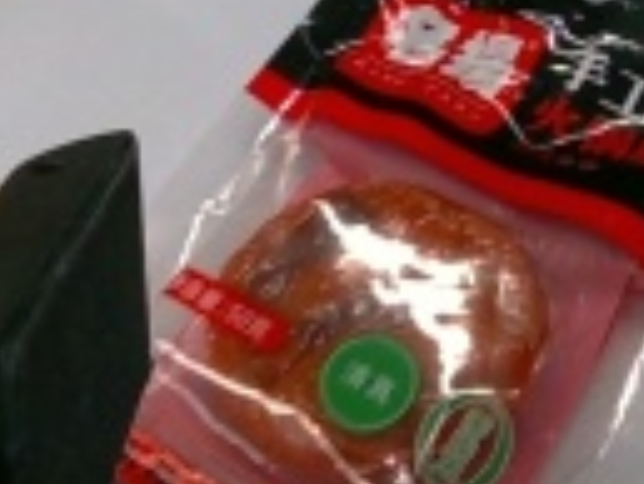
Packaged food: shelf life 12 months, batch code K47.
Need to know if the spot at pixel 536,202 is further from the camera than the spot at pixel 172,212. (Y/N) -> N
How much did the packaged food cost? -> Can't tell from the photo.
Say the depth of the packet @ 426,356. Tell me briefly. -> The depth of the packet @ 426,356 is 7.4 inches.
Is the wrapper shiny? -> Yes, it reflects the light.
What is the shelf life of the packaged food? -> 12 months
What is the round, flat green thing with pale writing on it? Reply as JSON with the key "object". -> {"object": "sticker"}
